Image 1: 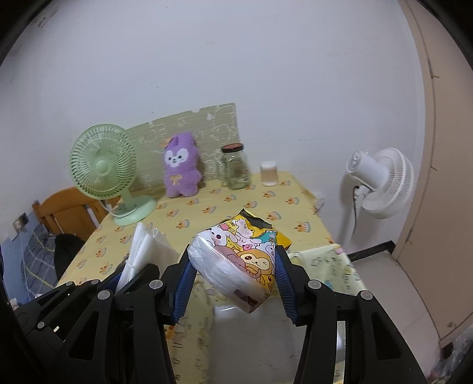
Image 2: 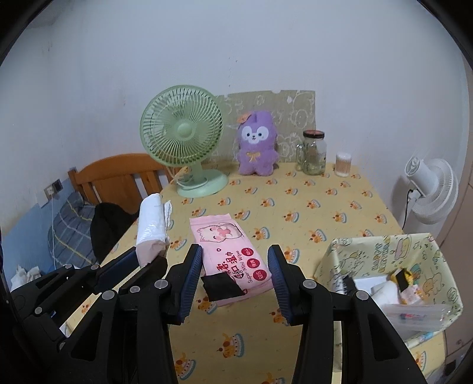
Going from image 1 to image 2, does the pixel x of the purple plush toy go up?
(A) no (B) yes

(B) yes

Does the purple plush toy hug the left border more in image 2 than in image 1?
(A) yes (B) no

(B) no

